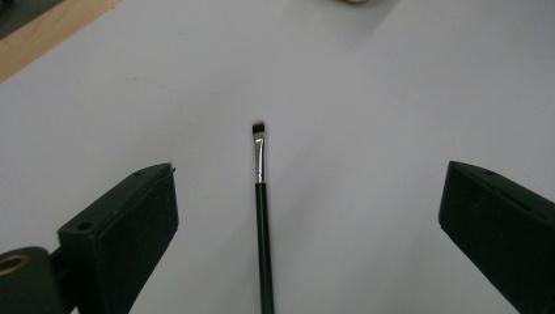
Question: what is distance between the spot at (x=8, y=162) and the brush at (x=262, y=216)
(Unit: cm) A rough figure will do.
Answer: 20 cm.

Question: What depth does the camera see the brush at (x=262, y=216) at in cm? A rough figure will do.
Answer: 18 cm.

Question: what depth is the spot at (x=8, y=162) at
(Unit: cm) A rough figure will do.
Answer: 22 cm.

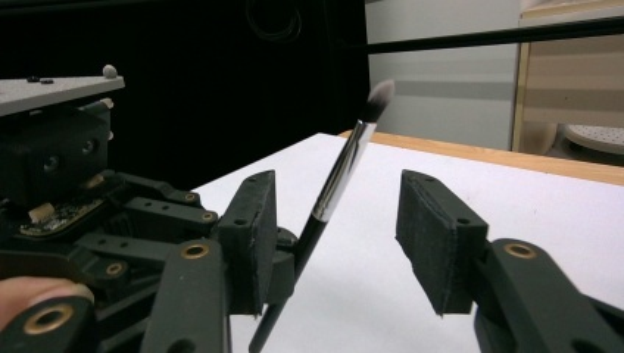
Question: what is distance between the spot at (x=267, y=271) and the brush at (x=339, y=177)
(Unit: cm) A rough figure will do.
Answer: 4 cm.

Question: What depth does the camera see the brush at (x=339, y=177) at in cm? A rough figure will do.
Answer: 11 cm.

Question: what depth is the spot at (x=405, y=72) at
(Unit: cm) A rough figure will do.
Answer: 163 cm.

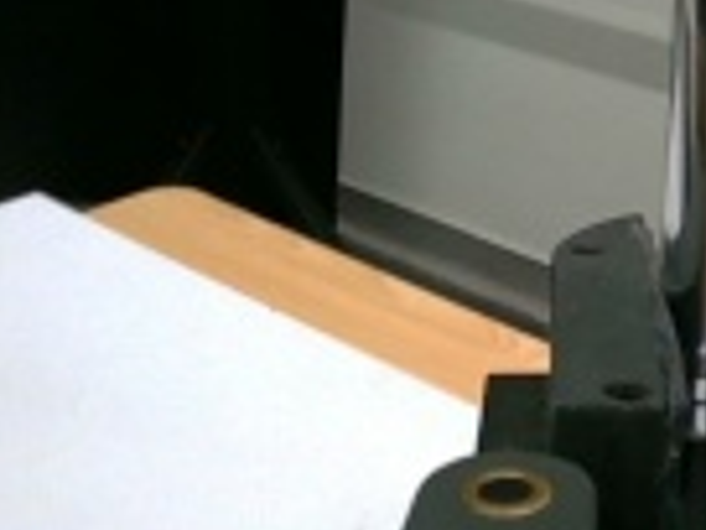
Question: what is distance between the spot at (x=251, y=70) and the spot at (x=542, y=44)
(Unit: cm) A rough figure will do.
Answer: 43 cm.

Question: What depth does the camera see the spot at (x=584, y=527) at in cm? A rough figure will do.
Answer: 7 cm.

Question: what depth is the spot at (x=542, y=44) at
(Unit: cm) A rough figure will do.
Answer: 168 cm.

